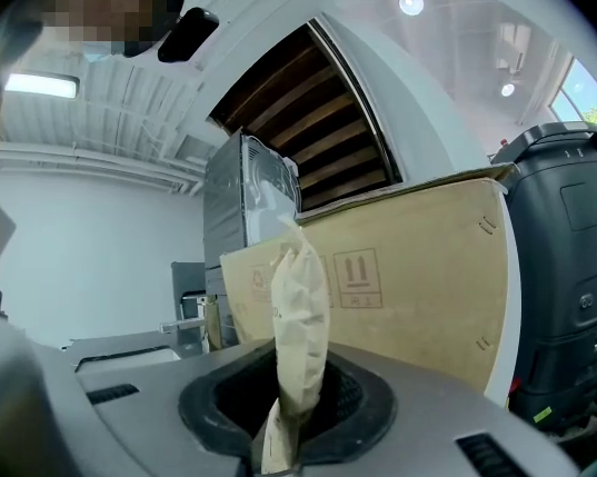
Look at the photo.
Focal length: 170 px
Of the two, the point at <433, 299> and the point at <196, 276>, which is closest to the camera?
Comparing the point at <433, 299> with the point at <196, 276>, the nearer to the camera is the point at <433, 299>.

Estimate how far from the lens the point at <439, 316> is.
The estimated depth of the point at <439, 316> from the camera is 0.14 m.

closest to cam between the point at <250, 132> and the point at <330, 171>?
Of the point at <250, 132> and the point at <330, 171>, the one in front from the camera's view is the point at <250, 132>.

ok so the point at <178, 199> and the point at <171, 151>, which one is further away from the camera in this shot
In terms of distance to the camera, between the point at <178, 199> and the point at <171, 151> the larger belongs to the point at <178, 199>.

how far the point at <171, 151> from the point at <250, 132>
Taking depth into account, the point at <171, 151> and the point at <250, 132> are 1.40 m apart.

